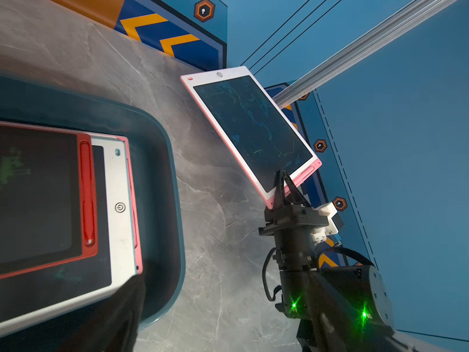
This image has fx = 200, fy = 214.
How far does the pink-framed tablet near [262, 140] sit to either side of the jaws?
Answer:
7.3 cm to the right.
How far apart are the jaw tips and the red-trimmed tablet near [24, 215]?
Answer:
About 23.1 cm.
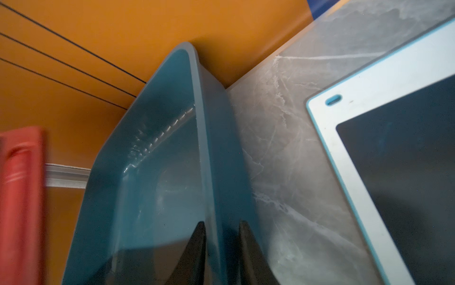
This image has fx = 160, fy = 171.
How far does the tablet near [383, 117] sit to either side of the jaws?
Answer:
10.1 cm to the right.
